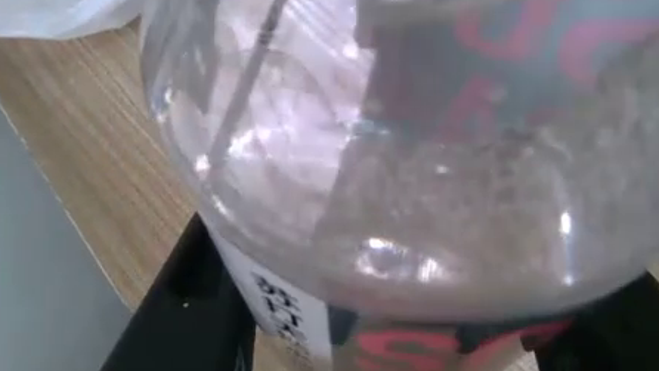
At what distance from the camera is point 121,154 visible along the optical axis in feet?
0.806

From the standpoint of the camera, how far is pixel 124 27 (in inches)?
11.53

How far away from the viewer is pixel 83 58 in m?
0.289

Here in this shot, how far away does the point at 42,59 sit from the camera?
0.974ft

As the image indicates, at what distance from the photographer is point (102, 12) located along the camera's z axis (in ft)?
0.893

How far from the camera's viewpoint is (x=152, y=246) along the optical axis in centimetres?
21.5

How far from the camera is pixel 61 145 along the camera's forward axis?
258 mm

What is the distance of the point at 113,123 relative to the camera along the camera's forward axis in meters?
0.258

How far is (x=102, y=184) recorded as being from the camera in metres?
0.239

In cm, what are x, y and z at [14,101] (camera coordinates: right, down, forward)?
(-18.8, -5.0, 28.5)
